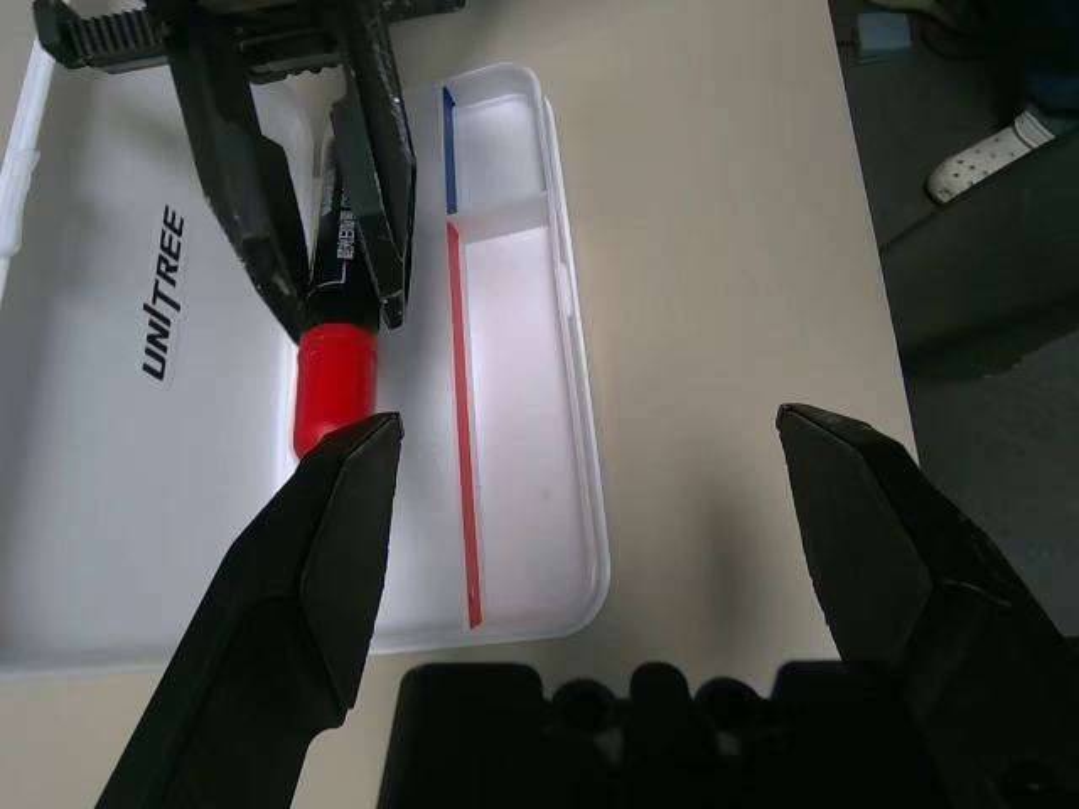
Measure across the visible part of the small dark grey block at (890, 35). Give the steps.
True size ≈ 7.6 cm
Edges: (857, 35), (909, 35)
Size in pixels = 909 - 857 = 52 px
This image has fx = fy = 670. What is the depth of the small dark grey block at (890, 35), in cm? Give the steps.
Distance = focal length × true size / size in pixels = 670 × 7.6 / 52 = 97.9 cm
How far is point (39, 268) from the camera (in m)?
0.151
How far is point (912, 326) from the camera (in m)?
0.377
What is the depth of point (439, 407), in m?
0.211
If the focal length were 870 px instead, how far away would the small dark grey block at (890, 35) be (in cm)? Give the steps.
Distance = focal length × true size / size in pixels = 870 × 7.6 / 52 = 127.2 cm
